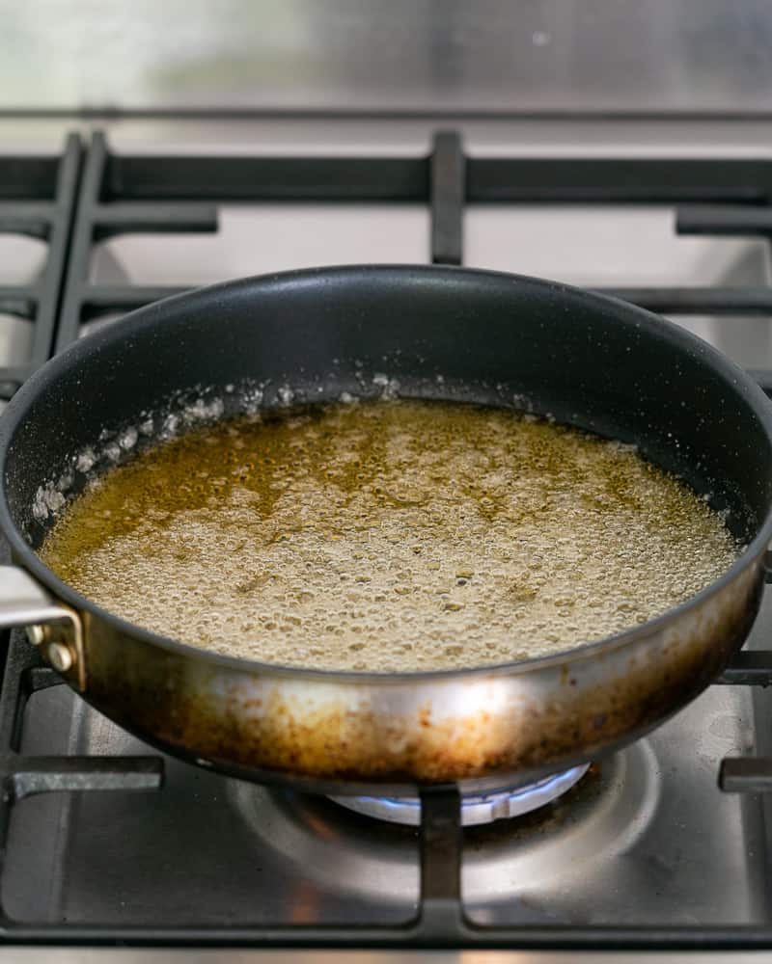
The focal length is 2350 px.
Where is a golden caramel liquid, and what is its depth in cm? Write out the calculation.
Location: (389, 536)
Edges: (46, 541), (731, 541)
Apparent span = 731 - 46 = 685 px
Actual span ≈ 25.1 cm
Depth = focal length · actual span / apparent span = 2350 · 25.1 / 685 = 86.1 cm
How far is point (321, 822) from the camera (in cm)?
78.9
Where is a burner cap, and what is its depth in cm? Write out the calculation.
Location: (469, 804)
Edges: (330, 798), (583, 775)
Apparent span = √((583 - 330)² + (798 - 775)²) = 254 px
Actual span ≈ 8.4 cm
Depth = focal length · actual span / apparent span = 2350 · 8.4 / 254 = 77.7 cm
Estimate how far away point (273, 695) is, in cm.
68.9
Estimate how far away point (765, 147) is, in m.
1.137
